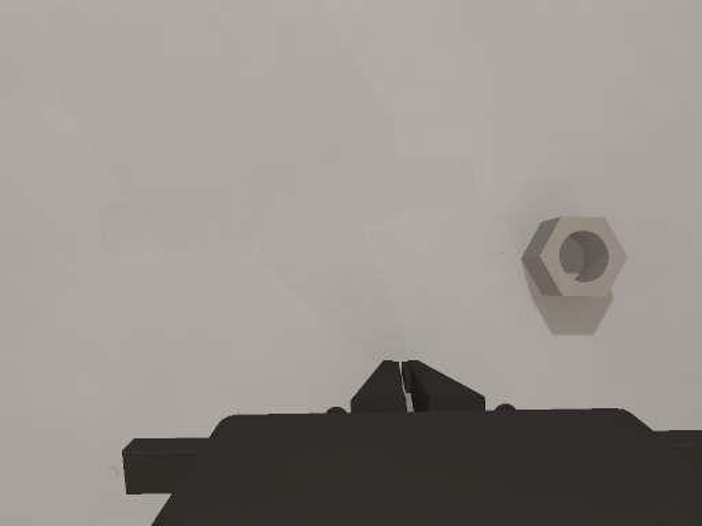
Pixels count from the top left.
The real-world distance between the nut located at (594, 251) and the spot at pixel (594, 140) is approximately 41 mm.
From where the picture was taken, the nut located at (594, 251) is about 158 mm away.
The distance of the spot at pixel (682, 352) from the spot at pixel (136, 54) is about 215 mm.
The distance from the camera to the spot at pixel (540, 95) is 166 mm.
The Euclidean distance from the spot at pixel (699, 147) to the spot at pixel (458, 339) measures 114 mm.
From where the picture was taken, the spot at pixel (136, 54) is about 155 mm away.
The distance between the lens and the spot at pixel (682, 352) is 166 mm.
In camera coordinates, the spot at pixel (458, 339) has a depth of 159 mm.
